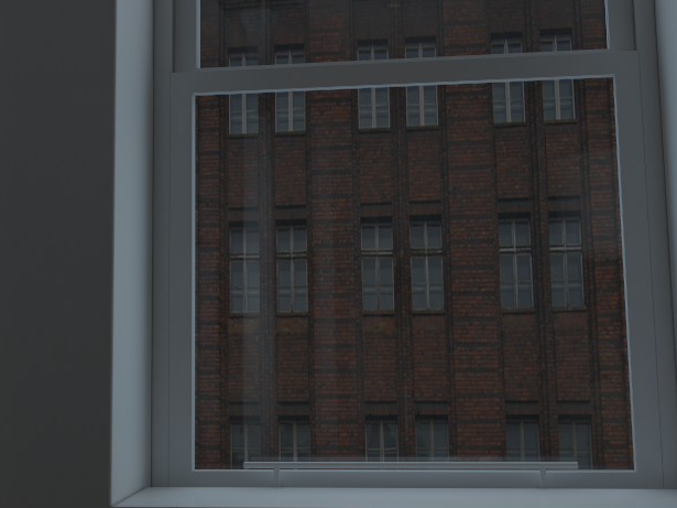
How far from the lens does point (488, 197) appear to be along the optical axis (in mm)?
2708

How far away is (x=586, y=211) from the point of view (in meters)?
2.68

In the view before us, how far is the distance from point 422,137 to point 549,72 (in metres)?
0.40

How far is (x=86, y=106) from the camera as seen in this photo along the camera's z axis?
8.21 ft

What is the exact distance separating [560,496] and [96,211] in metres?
1.37

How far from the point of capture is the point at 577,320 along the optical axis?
2661mm

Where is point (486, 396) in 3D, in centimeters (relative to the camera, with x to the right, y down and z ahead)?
(40, 38, 268)

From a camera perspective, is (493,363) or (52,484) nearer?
(52,484)

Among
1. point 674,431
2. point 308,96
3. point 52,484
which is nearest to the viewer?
point 52,484

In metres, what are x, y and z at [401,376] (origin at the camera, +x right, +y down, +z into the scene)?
(0.17, 0.33, 2.70)

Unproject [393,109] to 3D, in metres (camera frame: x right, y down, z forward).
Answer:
(0.16, -0.41, 2.75)

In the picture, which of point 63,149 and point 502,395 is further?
point 502,395

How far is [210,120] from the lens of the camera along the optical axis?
111 inches

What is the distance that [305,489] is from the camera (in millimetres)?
2625

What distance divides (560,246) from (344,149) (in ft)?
2.16

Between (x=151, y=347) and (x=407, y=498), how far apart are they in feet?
2.74

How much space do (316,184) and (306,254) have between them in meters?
0.20

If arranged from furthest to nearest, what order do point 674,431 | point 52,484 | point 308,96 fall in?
1. point 308,96
2. point 674,431
3. point 52,484

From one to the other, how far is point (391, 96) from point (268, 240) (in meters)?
0.54

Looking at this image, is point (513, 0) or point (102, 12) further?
point (513, 0)

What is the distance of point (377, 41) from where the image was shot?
9.21ft

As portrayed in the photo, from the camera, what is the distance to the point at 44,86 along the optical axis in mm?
2518

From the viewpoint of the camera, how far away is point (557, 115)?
2.70 metres
